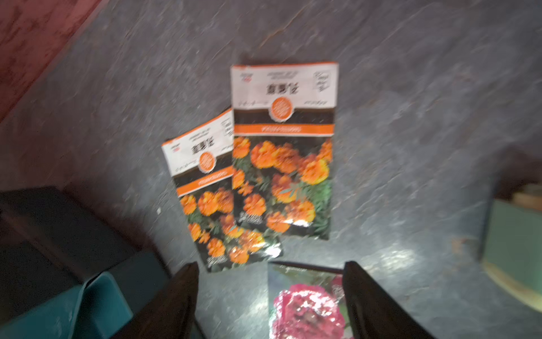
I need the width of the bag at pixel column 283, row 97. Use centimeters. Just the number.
10.9
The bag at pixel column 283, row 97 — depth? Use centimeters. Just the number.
20.6
